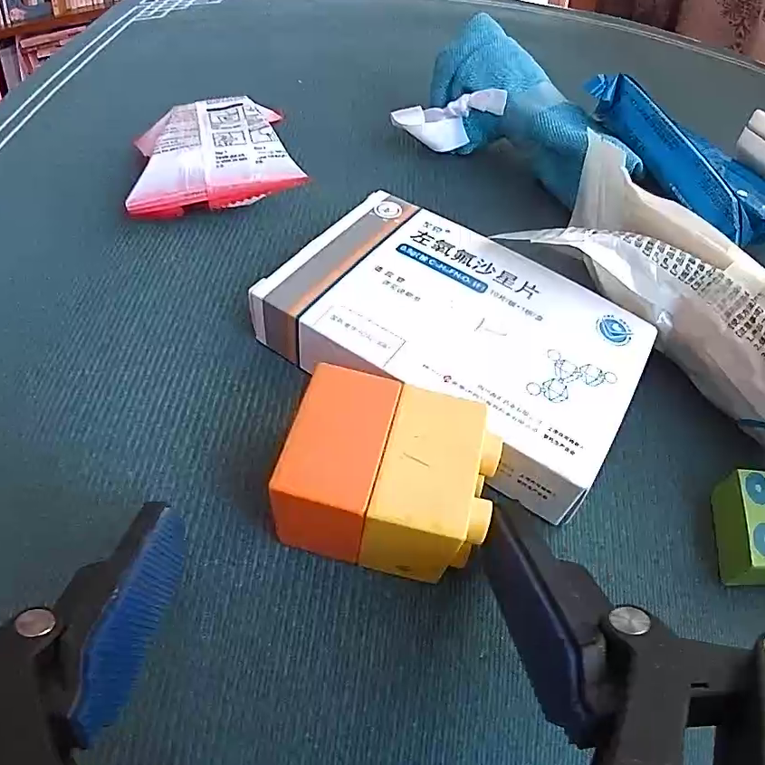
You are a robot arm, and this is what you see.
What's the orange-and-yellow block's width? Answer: Best guess: 4.2 cm.
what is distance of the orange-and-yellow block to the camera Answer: That's 10.4 cm.
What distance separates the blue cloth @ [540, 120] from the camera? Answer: Maybe 19.4 cm.
